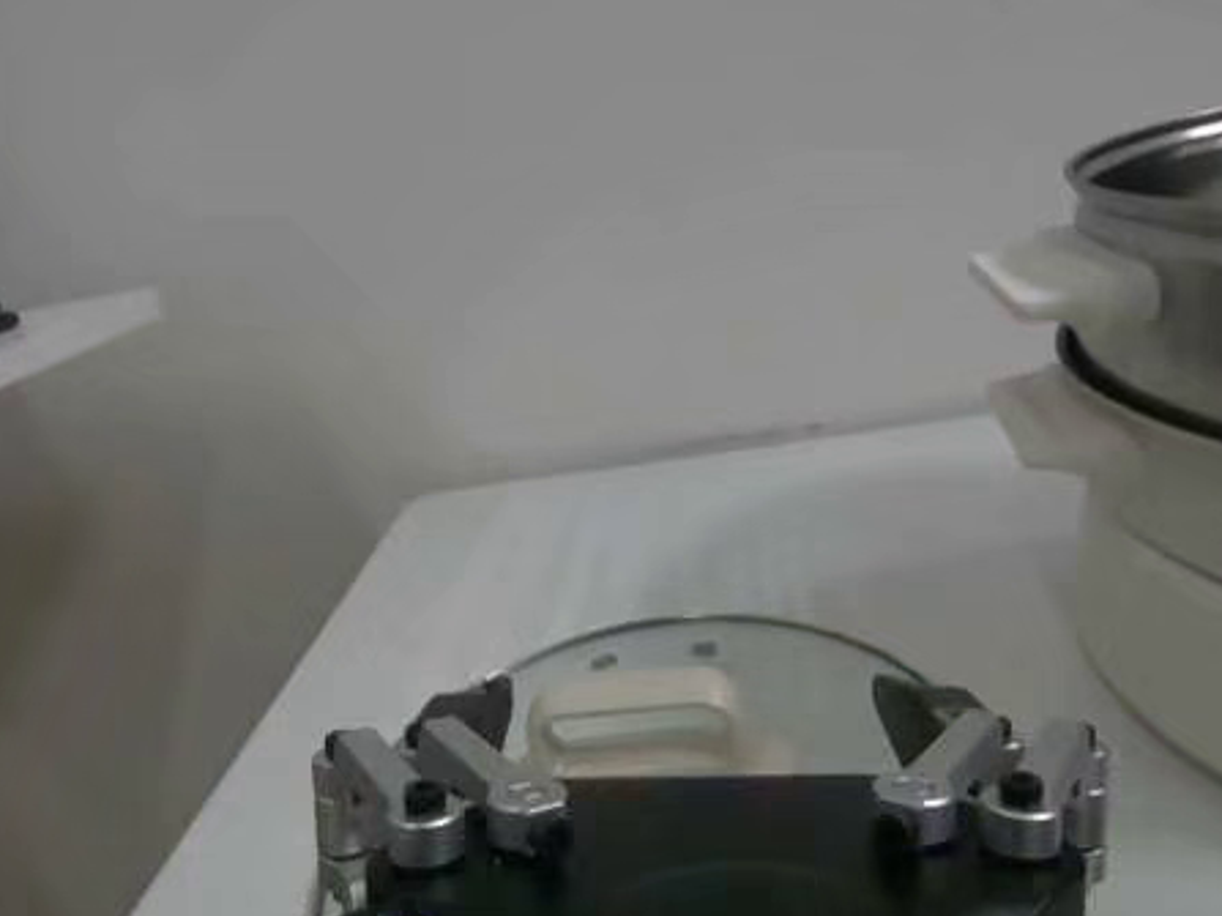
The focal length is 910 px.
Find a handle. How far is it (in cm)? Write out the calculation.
Pixel: (1056, 274)
Edge pixels: (977, 278), (1155, 278)
Size in pixels = 1155 − 977 = 178 px
Physical size ≈ 6.3 cm
Depth = focal length × physical size ÷ size in pixels = 910 × 6.3 ÷ 178 = 32.2 cm
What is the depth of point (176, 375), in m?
0.77
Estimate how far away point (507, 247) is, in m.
0.70
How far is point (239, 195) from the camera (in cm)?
70.3
